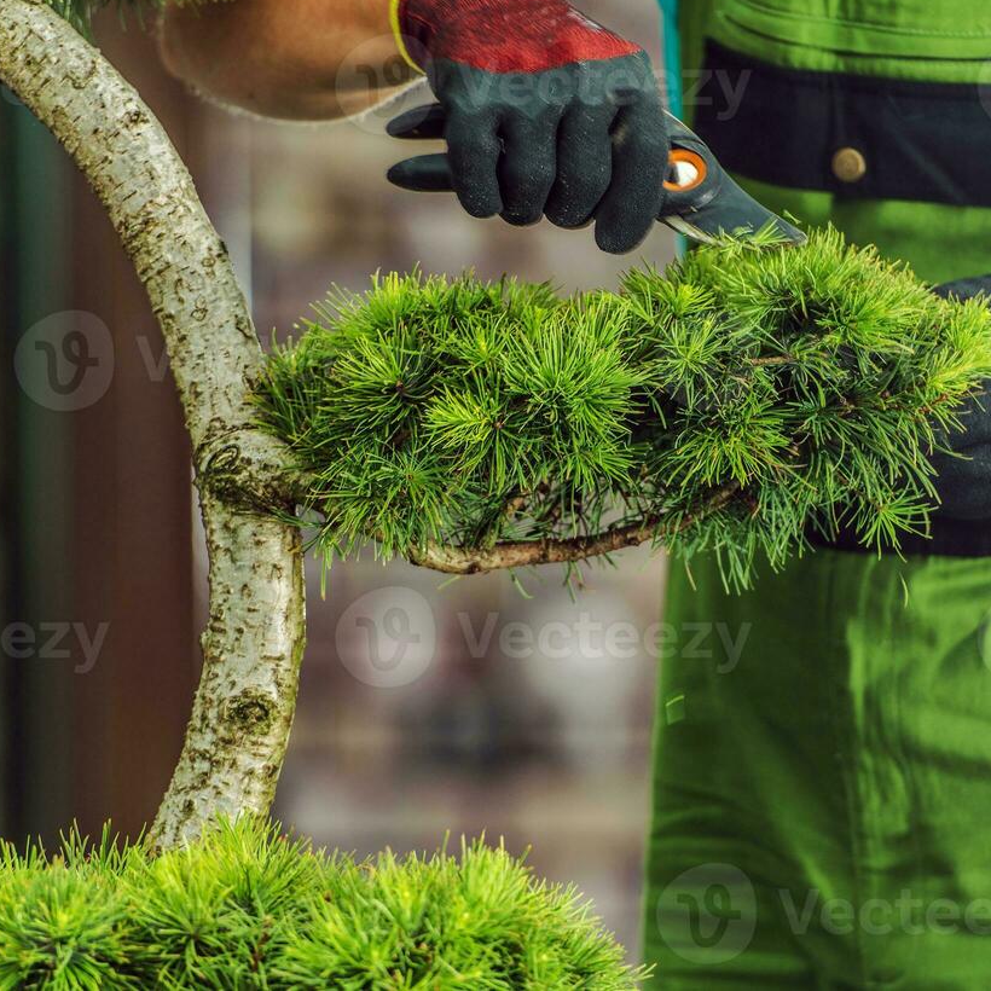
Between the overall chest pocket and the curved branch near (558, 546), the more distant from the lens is the overall chest pocket.
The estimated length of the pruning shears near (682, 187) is 193 millimeters.
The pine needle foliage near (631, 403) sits 1040 millimeters from the camera.
